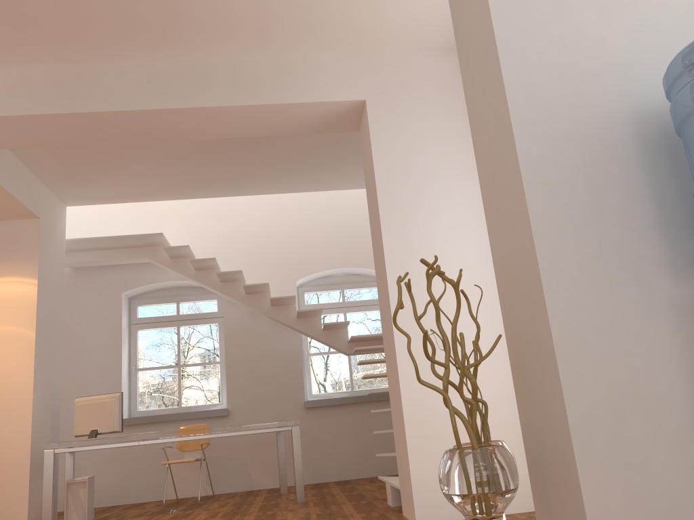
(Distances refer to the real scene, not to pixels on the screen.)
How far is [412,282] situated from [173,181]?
3.50 m

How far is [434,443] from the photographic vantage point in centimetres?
389

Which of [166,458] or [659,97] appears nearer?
[659,97]

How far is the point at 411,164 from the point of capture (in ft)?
14.5

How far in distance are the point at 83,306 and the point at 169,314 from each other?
7.29ft

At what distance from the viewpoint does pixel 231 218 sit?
8.34m

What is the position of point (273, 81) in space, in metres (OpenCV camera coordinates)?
(-0.55, -1.34, 4.52)

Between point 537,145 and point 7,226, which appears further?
point 7,226

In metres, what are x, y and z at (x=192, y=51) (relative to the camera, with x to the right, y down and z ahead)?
(-1.14, -1.53, 4.42)

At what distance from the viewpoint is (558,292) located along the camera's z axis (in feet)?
5.40

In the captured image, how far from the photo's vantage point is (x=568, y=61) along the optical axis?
1.86m

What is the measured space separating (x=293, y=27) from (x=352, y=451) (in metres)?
5.29

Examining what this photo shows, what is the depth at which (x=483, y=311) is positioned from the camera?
4156mm

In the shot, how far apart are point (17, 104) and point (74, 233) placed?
4.08m

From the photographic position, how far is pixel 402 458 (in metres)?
4.09

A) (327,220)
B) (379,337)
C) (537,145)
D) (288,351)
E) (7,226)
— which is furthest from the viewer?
(327,220)

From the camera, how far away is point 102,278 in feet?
26.1

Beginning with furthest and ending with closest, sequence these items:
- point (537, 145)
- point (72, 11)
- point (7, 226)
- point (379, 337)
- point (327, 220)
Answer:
point (327, 220) → point (379, 337) → point (7, 226) → point (72, 11) → point (537, 145)

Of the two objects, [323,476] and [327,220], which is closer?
[323,476]

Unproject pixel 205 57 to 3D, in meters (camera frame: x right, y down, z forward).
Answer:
(-1.06, -1.52, 4.51)

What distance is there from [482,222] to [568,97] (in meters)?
2.55

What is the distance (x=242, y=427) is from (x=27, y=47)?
3.61 m

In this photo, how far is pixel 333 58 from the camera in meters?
4.62
